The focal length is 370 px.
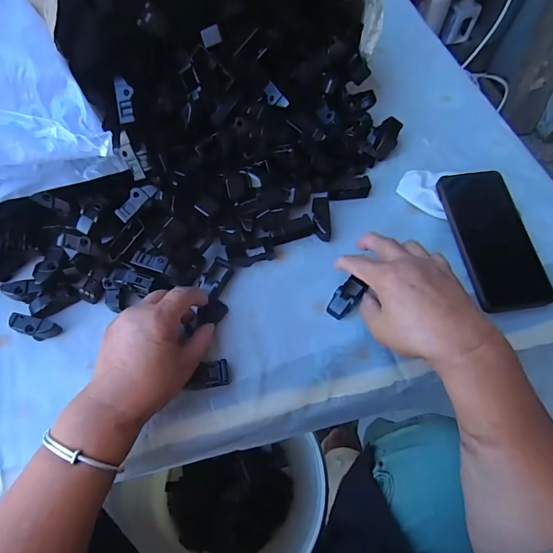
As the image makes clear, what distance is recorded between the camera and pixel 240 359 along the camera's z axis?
13.61 inches

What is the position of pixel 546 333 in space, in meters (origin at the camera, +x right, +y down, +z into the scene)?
(0.272, 0.059, 0.388)

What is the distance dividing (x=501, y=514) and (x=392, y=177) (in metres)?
0.36

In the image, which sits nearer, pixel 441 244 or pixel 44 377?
pixel 44 377

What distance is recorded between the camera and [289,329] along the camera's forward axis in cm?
36.5

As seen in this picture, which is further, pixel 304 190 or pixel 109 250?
pixel 304 190

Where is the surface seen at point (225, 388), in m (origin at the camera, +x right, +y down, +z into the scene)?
(-0.048, 0.105, 0.333)

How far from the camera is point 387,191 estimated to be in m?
0.47

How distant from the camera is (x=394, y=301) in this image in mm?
300

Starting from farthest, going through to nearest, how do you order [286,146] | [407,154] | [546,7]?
[546,7]
[407,154]
[286,146]

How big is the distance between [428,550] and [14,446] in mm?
372

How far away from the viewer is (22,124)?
1.025 ft

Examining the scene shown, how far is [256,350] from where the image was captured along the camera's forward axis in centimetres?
35.1

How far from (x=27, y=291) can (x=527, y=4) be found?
59.80 inches

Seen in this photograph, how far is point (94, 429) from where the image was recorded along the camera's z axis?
0.24 meters

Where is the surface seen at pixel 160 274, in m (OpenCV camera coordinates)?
(-0.112, -0.001, 0.351)

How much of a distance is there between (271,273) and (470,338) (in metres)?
0.20

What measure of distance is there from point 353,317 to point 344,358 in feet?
0.15

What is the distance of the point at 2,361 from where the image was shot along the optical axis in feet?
1.09

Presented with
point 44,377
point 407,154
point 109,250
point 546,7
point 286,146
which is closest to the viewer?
point 44,377

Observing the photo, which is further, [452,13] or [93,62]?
[452,13]

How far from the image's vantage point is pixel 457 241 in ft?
1.39

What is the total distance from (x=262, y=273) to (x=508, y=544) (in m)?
0.30
